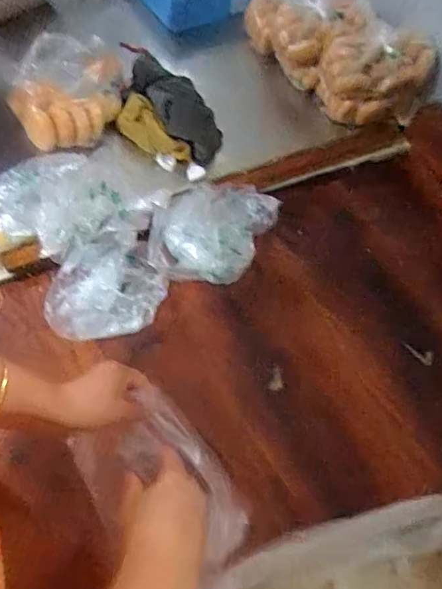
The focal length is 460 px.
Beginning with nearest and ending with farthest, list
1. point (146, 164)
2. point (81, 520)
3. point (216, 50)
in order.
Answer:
point (81, 520) < point (146, 164) < point (216, 50)

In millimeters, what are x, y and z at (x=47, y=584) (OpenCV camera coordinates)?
(-215, 359, 586)

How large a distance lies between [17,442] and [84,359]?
0.135 metres

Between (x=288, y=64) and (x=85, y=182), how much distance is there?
1.541 feet

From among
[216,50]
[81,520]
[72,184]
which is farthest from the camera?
[216,50]

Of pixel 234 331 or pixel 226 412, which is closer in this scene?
pixel 226 412

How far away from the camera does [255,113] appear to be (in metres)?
1.050

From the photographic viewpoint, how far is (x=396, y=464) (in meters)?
0.598

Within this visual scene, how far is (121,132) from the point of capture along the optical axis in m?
0.817

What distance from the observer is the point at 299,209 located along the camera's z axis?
80.3 centimetres

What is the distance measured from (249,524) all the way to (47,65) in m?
0.747

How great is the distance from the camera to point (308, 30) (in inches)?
31.00

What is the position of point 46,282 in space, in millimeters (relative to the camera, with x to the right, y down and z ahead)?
(-273, -19, 724)

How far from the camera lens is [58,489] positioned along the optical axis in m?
0.623

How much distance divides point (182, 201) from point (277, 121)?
447mm

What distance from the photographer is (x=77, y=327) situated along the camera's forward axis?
65.1cm

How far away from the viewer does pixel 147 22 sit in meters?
1.071

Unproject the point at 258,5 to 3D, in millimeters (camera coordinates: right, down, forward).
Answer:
(73, -561, 883)

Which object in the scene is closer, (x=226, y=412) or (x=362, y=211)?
(x=226, y=412)

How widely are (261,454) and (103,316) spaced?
285 mm

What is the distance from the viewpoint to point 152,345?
0.674m

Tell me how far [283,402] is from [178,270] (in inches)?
9.61

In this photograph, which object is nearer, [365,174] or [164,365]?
[164,365]
